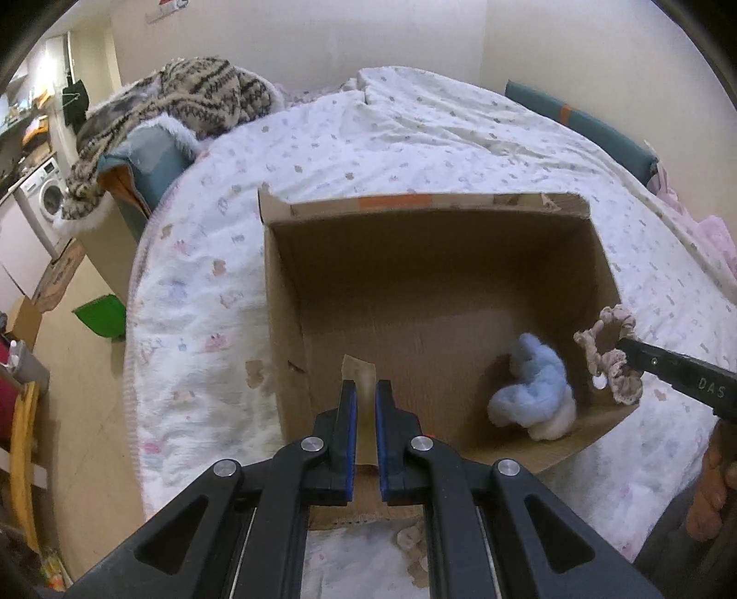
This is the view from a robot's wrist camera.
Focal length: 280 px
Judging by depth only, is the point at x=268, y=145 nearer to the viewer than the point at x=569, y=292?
No.
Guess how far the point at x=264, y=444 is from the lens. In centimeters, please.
~22 cm.
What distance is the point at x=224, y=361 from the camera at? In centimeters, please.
~26 cm.
